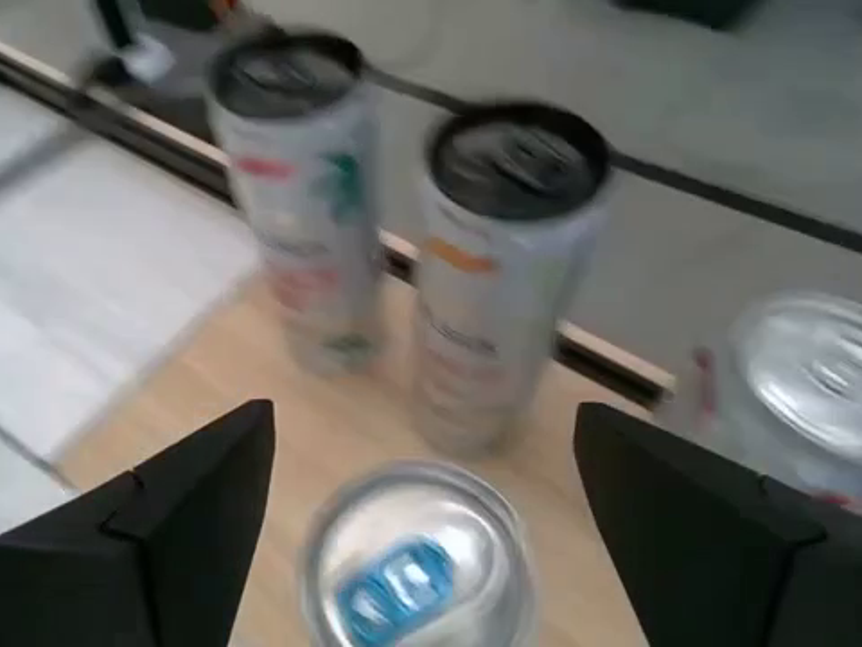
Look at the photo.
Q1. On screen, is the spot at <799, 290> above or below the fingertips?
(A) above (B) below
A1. A

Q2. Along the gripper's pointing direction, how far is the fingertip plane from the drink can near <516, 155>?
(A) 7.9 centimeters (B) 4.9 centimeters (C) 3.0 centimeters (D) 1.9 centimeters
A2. A

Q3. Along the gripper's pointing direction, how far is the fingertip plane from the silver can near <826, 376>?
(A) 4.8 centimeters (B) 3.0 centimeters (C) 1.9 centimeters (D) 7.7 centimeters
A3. A

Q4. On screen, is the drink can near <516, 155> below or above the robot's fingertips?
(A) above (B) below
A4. A

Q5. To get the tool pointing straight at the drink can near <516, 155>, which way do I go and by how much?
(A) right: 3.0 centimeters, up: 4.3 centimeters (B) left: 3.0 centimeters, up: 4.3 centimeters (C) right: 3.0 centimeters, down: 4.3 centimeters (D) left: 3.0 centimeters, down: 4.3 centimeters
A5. A

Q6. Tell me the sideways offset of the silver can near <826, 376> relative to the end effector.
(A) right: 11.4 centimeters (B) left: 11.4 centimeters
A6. A

